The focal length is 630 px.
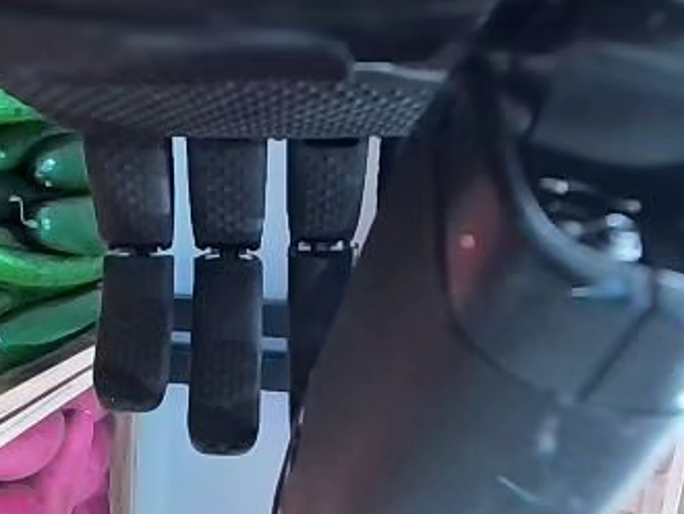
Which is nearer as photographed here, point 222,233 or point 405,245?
point 405,245

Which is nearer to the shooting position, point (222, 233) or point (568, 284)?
point (568, 284)

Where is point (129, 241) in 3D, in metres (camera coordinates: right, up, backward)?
(-0.048, 0.003, -0.138)

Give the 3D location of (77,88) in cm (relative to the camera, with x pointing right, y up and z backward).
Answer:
(-2.8, 1.8, -6.6)

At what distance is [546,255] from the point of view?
0.162ft

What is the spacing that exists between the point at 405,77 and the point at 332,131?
2.5 centimetres

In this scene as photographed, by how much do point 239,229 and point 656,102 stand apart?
0.319 feet

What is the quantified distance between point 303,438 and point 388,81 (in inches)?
1.65

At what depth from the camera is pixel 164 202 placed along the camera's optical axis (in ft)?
0.439

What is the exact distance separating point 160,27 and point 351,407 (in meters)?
0.041

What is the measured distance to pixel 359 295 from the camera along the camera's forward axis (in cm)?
6.3

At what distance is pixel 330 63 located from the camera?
62 millimetres

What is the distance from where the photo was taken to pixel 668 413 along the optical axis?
0.057 m

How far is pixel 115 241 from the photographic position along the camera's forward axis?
0.455 ft

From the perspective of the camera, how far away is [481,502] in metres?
0.064

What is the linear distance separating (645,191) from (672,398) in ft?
0.058

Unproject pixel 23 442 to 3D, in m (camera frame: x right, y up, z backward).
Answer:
(-0.225, -0.132, -0.419)

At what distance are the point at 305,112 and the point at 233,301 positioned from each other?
0.071 m

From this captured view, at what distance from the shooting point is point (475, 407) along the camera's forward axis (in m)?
0.057

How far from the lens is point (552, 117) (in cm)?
5.3
